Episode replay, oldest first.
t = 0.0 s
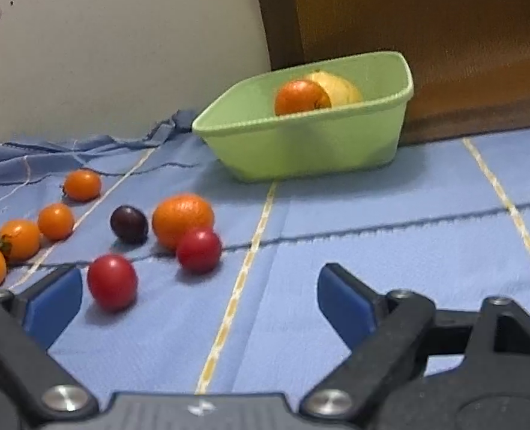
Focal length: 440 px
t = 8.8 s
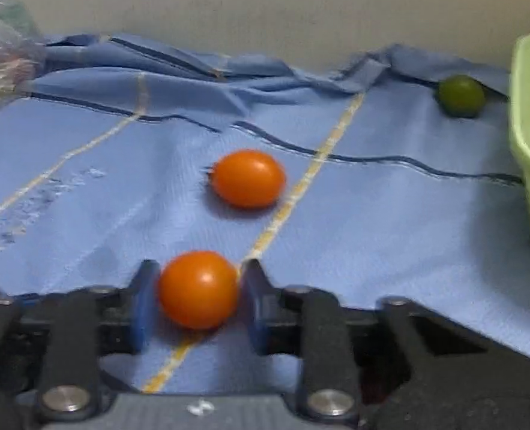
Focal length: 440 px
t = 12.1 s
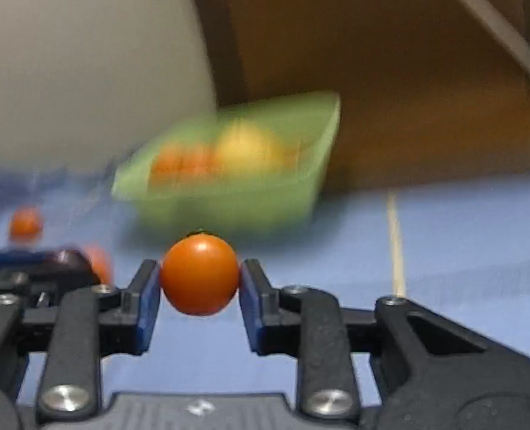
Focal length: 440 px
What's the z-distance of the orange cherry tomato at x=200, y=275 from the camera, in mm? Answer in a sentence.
It's roughly 139 millimetres from the lens.

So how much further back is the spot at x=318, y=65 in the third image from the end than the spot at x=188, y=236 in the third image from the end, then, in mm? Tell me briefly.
190 millimetres.

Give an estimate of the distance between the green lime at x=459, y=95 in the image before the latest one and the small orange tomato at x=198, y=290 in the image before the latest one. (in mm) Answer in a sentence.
That's roughly 218 millimetres.

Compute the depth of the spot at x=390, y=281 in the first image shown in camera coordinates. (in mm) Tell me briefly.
Maybe 215 millimetres.

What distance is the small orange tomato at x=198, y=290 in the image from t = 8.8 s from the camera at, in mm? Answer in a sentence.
It's 148 millimetres away.

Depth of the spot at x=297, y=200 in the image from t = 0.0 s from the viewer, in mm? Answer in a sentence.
That's 308 millimetres.

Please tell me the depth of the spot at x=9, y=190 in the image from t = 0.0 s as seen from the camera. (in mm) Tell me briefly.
Looks like 448 millimetres.

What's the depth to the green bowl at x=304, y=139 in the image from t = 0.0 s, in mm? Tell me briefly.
310 millimetres or so.

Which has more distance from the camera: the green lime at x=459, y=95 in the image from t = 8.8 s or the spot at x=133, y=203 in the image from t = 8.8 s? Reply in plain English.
Looks like the green lime at x=459, y=95 in the image from t = 8.8 s.

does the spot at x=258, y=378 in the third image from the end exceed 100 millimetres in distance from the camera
yes

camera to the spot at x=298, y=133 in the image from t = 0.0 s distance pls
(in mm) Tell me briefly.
Maybe 306 millimetres.

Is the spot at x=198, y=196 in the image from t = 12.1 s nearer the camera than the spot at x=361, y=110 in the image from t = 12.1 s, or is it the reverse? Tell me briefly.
The spot at x=198, y=196 in the image from t = 12.1 s.

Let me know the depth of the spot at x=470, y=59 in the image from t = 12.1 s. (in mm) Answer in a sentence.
It's 419 millimetres away.

